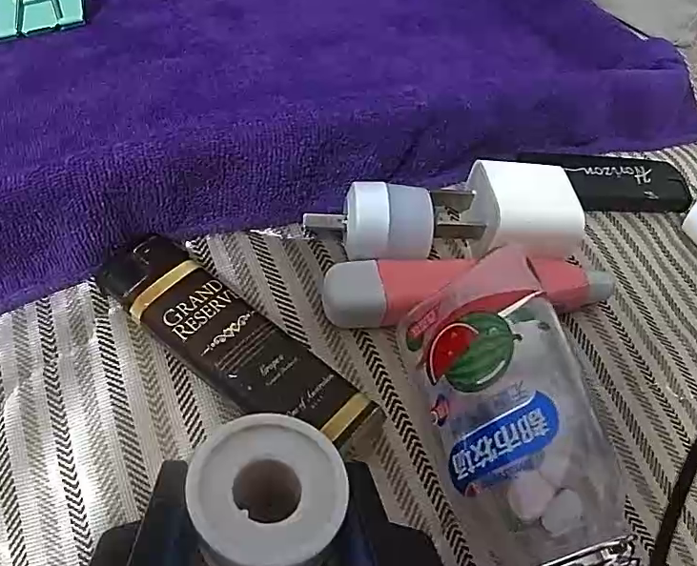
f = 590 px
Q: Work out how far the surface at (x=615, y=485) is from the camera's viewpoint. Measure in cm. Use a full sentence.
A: The surface at (x=615, y=485) is at a depth of 10.4 cm.
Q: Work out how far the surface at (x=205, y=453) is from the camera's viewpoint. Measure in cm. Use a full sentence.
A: The surface at (x=205, y=453) is at a depth of 9.6 cm.
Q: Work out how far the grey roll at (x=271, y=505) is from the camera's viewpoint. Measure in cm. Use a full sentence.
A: The grey roll at (x=271, y=505) is at a depth of 10.3 cm.
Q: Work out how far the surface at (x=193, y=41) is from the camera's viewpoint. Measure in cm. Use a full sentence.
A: The surface at (x=193, y=41) is at a depth of 22.1 cm.
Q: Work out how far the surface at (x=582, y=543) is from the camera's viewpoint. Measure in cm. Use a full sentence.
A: The surface at (x=582, y=543) is at a depth of 9.6 cm.
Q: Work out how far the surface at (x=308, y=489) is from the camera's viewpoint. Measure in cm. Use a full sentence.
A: The surface at (x=308, y=489) is at a depth of 9.5 cm.
